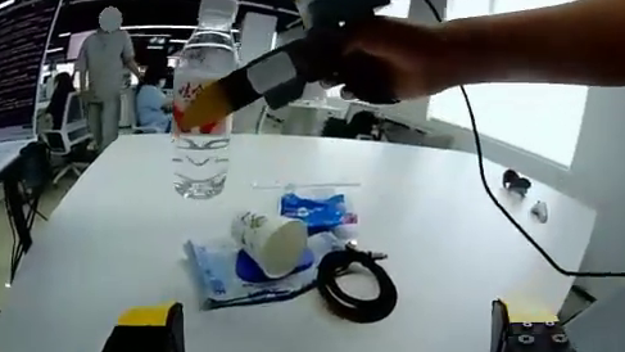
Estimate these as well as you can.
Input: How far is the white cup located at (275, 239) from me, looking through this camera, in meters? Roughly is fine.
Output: 0.30 meters
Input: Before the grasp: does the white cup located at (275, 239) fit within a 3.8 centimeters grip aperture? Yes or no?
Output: no
